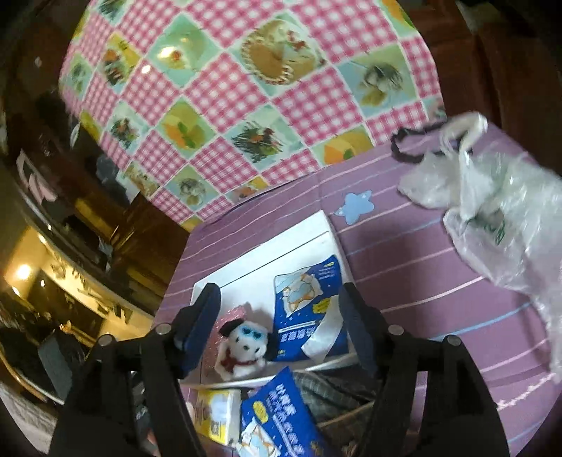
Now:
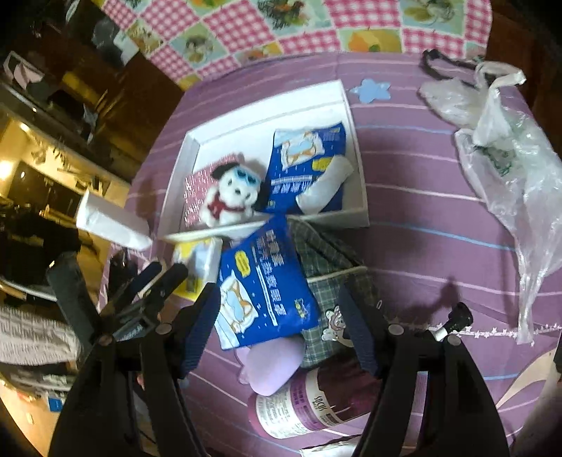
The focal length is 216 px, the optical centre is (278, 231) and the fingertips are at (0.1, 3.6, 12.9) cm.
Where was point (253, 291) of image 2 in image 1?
[273, 434]
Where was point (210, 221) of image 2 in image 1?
[226, 376]
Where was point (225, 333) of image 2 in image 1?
out of view
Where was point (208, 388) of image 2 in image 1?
out of view
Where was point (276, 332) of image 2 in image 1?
out of view
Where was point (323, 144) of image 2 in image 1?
[320, 284]
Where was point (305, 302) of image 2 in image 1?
[319, 443]
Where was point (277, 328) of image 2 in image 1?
out of view
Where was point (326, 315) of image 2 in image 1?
[342, 450]
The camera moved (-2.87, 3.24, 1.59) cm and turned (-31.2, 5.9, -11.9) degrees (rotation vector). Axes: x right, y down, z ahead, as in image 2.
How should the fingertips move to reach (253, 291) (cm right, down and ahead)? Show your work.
Match in image 1: (273, 434)
Lens distortion: too large to triangulate
Depth ≈ 18.6 cm
Right of the camera ≈ -2.3 cm
Down from the camera ≈ 5.3 cm
From the fingertips = (right, down, depth) − fingertips = (-2.3, 5.3, 18.6) − (0.1, 3.6, 12.9) = (-2.4, 1.7, 5.7) cm
Would closing now pinch that exact spot? no
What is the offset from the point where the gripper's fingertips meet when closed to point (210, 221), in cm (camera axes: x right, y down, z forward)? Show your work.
Match in image 1: (226, 376)
Lens distortion: too large to triangulate
Depth ≈ 22.3 cm
Right of the camera ≈ -7.3 cm
Down from the camera ≈ -1.0 cm
From the fingertips = (right, down, depth) − fingertips = (-7.3, -1.0, 22.3) − (0.1, 3.6, 12.9) = (-7.4, -4.6, 9.4) cm
Would closing now pinch that exact spot? no
